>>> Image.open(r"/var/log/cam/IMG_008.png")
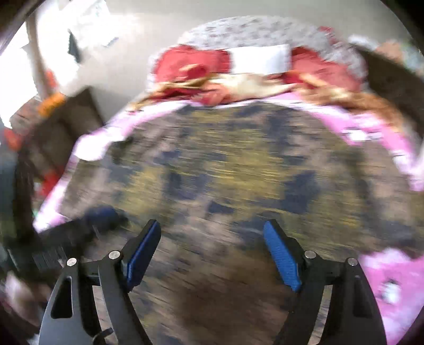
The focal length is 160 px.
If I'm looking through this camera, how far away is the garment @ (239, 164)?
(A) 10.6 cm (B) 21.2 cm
(B)
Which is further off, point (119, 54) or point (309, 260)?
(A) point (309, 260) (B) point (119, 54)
(B)
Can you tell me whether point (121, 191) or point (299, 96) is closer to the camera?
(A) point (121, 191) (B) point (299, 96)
(A)
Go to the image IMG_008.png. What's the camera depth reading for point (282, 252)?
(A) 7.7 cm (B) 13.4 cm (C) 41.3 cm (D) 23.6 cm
(A)
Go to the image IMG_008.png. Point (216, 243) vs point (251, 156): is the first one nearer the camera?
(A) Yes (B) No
(A)
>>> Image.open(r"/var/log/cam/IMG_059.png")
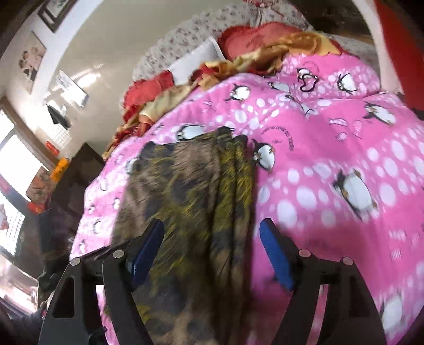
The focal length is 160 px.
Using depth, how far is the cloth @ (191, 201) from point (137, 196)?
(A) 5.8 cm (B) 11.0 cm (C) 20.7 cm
(B)
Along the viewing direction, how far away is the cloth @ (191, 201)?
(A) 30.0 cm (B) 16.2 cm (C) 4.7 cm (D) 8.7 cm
(B)
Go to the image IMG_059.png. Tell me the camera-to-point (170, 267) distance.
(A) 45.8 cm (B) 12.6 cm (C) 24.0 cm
(B)
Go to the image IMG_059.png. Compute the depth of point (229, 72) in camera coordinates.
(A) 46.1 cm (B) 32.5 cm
(B)
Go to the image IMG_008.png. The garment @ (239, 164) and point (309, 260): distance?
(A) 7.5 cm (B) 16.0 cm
(B)
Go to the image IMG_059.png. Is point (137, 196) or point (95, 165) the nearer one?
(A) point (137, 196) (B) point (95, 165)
(A)
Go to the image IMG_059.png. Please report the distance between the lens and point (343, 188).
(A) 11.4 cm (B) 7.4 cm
(A)
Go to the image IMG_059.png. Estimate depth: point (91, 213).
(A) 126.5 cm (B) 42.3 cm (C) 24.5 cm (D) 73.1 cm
(B)
